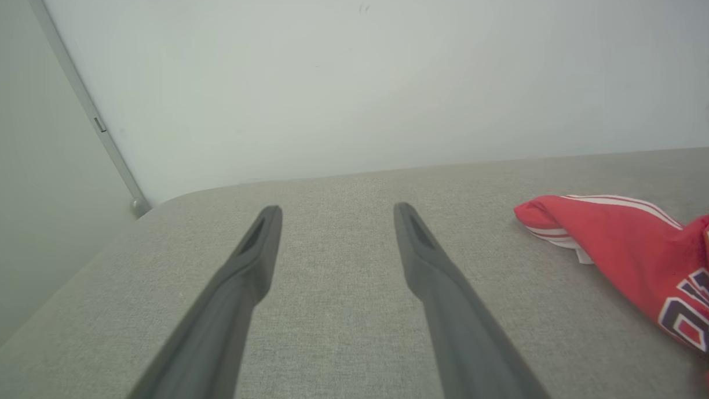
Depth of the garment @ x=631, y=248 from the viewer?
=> 202 mm
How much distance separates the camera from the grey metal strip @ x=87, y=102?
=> 627 mm
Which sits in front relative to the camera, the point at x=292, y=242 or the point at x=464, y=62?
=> the point at x=292, y=242
